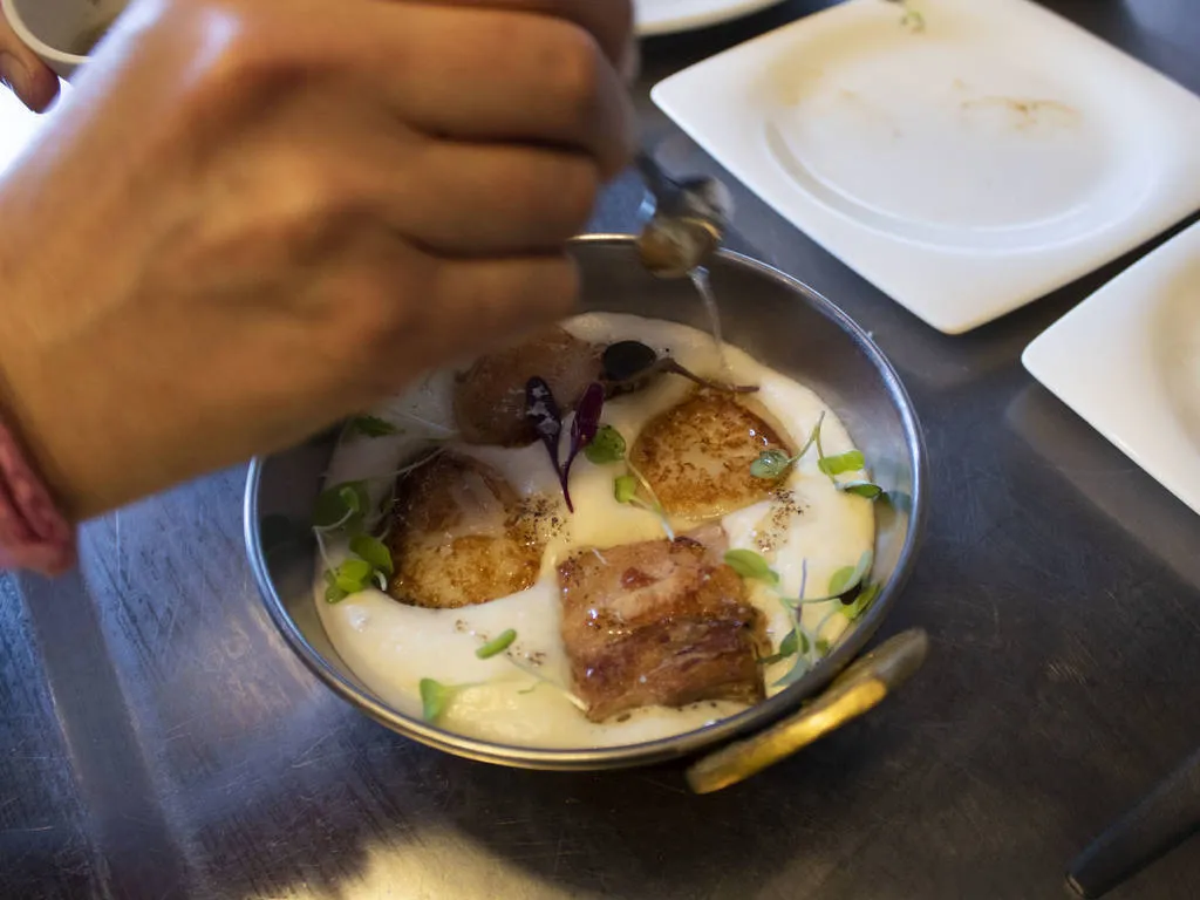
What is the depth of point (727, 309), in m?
0.237
